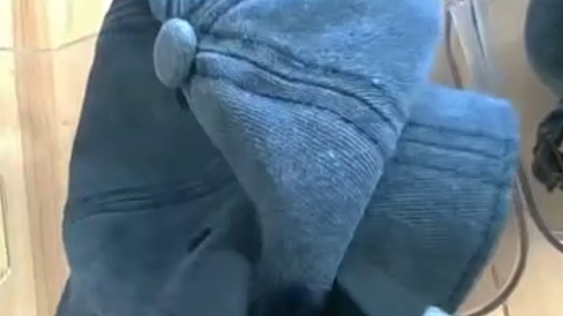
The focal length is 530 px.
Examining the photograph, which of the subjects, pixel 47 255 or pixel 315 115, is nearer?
pixel 315 115

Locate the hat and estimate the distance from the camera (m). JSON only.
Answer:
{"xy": [273, 101], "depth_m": 0.107}

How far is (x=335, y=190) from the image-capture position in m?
0.099

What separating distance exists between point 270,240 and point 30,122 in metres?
0.331

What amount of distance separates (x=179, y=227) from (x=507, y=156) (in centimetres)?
8.1

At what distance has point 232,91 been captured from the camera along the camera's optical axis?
11.0cm

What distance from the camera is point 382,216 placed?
11.0 cm

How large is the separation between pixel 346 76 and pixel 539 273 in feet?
0.734

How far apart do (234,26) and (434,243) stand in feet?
0.209

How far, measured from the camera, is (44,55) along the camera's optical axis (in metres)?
0.378

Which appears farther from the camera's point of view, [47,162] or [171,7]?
[47,162]

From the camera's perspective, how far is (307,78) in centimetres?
10.8

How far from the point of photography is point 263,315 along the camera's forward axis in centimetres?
9.4

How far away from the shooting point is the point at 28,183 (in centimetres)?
36.3

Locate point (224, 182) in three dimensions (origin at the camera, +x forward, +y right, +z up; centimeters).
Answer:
(13.3, -1.5, -0.6)

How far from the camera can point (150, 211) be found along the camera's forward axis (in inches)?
5.73

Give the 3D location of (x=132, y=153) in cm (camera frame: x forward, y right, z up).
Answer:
(15.5, -4.5, 0.1)

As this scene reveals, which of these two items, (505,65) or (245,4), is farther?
(505,65)
